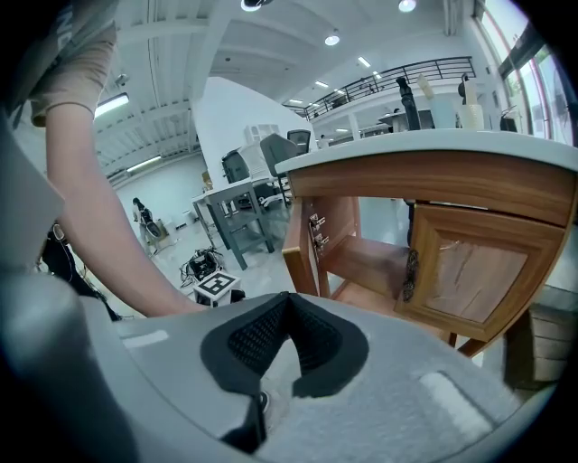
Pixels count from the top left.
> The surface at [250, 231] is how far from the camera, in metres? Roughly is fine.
about 1.54 metres
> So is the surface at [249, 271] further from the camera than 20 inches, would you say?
yep
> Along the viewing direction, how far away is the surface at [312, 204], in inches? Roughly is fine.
about 15 inches
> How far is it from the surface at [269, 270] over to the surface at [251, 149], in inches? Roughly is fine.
about 52 inches
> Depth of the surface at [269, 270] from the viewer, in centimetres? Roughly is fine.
about 109 centimetres
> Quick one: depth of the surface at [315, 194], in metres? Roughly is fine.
about 0.30 metres
